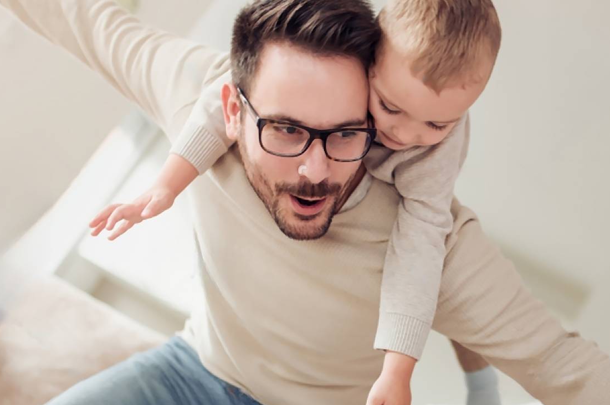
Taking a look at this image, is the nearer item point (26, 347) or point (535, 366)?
point (535, 366)

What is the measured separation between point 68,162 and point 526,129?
40.8 inches

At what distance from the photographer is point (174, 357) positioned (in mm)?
1139

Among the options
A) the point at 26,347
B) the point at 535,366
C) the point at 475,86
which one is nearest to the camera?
the point at 475,86

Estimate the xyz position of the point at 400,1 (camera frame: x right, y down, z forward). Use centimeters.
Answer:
(11, -23, 76)

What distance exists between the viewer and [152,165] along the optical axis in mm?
1657

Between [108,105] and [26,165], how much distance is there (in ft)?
0.82

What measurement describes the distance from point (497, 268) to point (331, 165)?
0.27 metres

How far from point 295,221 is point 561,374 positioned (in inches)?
15.5

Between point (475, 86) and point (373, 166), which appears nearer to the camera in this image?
point (475, 86)

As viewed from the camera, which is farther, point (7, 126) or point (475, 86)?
point (7, 126)

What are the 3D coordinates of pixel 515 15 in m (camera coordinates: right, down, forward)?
(0.46, -0.41, 1.47)

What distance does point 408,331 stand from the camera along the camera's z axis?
2.60 feet

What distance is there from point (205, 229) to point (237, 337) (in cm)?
18

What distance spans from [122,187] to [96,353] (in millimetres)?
467

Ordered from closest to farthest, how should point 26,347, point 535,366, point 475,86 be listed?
1. point 475,86
2. point 535,366
3. point 26,347

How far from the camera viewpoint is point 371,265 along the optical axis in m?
0.92

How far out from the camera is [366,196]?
0.93 meters

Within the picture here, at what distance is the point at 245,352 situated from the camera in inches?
41.7

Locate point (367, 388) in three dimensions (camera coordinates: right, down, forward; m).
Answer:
(0.10, 0.29, 1.07)

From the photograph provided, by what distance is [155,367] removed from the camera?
1115 mm

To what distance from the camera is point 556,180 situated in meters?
1.48

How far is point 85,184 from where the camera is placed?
156 cm
